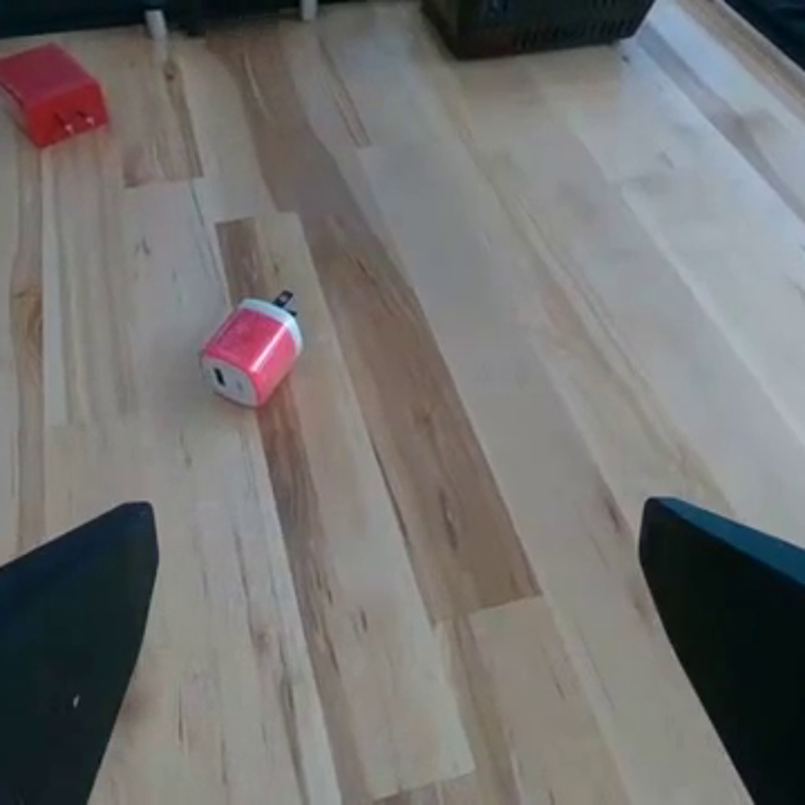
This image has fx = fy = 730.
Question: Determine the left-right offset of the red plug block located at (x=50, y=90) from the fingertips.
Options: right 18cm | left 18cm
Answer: left 18cm

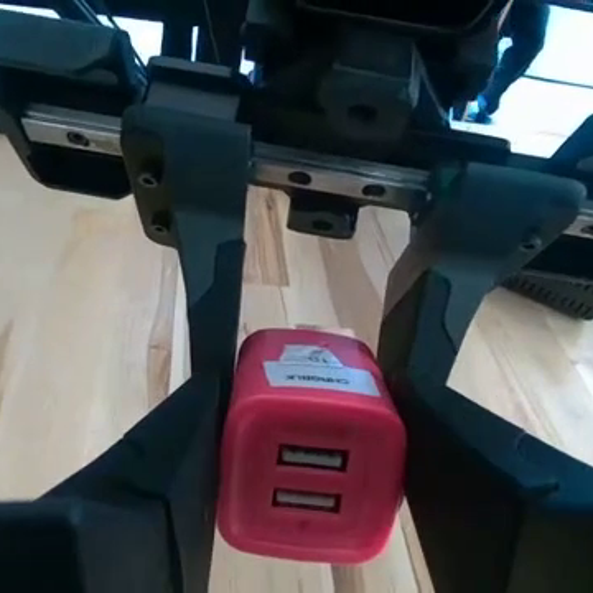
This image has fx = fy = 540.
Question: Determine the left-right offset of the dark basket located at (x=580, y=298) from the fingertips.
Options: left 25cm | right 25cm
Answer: right 25cm

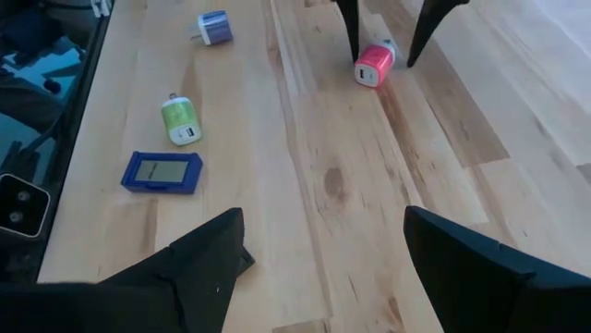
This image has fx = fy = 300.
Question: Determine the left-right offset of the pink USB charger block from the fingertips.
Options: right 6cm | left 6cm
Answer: right 6cm

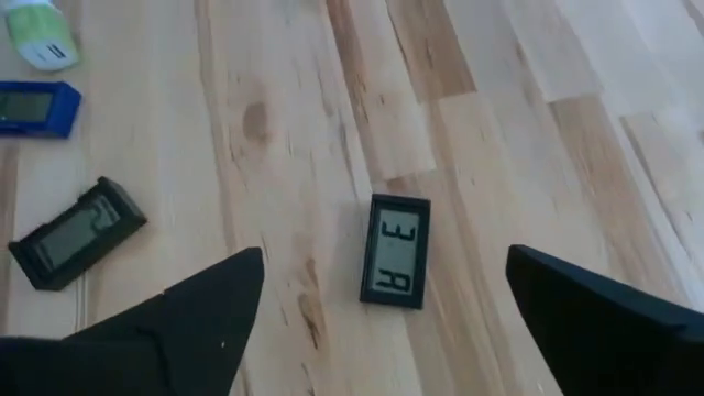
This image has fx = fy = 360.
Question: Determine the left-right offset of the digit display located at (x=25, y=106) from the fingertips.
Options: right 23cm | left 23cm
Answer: left 23cm

